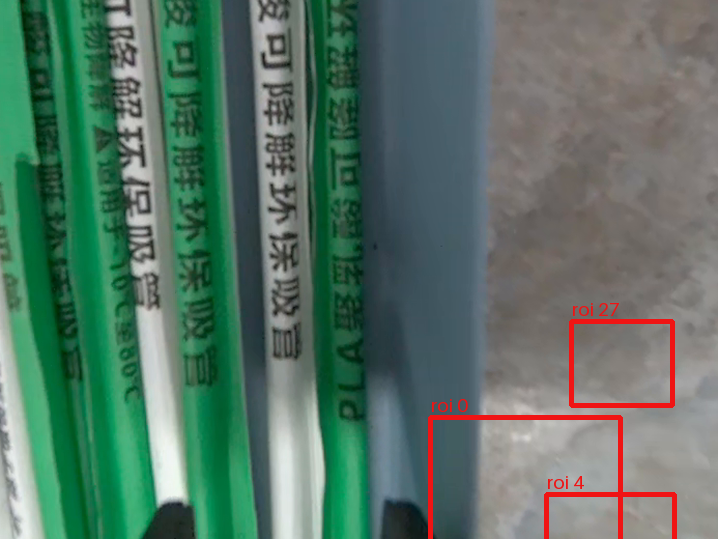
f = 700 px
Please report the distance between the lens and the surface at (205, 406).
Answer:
Looks like 12.6 cm.
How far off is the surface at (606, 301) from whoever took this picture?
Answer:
The depth is 12.3 cm.
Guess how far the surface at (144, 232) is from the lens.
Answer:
Close to 11.6 cm.
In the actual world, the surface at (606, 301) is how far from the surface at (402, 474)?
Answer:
Roughly 4.5 cm.
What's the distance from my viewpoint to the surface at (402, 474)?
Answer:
That's 12.9 cm.
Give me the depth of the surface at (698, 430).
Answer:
It's about 13.0 cm away.
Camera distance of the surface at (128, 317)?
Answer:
About 12.1 cm from the camera.
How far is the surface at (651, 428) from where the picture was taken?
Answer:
I'd estimate 13.1 cm.
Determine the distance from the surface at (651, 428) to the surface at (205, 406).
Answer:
It's about 7.8 cm.
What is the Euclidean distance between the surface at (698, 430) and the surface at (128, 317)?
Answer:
Estimated: 10.0 cm.
